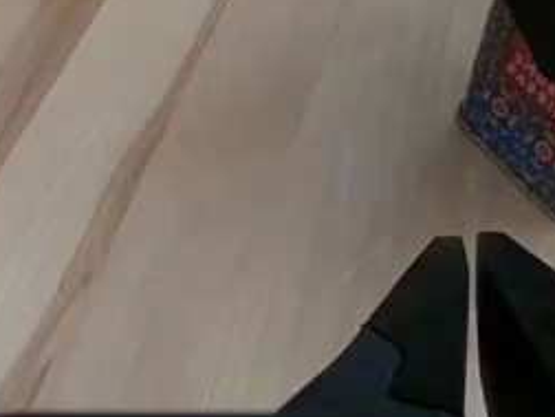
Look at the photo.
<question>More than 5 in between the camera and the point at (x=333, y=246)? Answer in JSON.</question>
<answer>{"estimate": true}</answer>
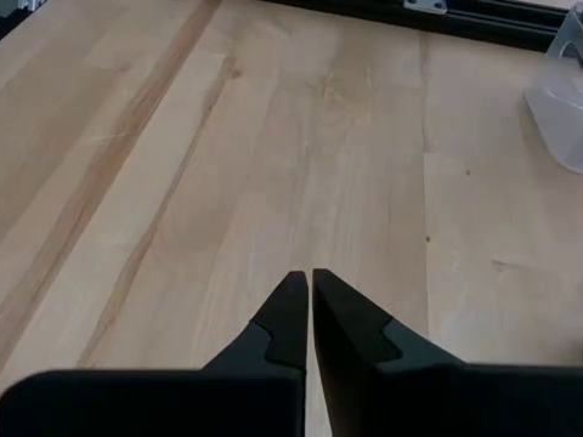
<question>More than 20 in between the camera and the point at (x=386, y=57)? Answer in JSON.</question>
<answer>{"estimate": false}</answer>
